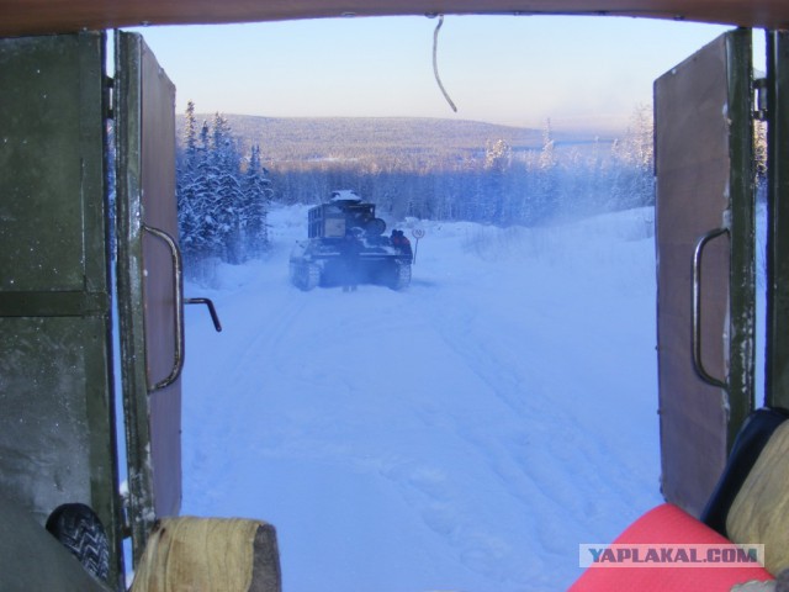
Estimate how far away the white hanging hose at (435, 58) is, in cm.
289.5
